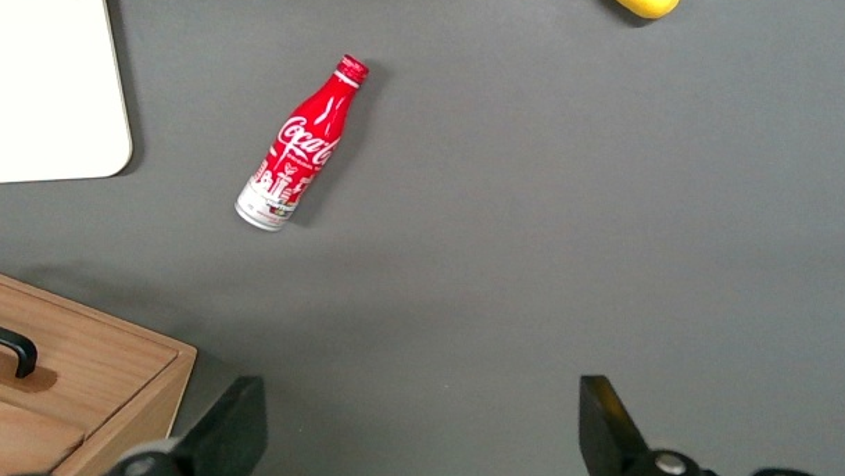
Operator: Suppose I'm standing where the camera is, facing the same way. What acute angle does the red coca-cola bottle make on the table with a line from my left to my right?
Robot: ~54 degrees
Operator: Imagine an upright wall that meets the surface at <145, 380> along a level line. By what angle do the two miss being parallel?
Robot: ~0 degrees
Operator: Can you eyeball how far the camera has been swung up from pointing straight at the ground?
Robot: ~17 degrees
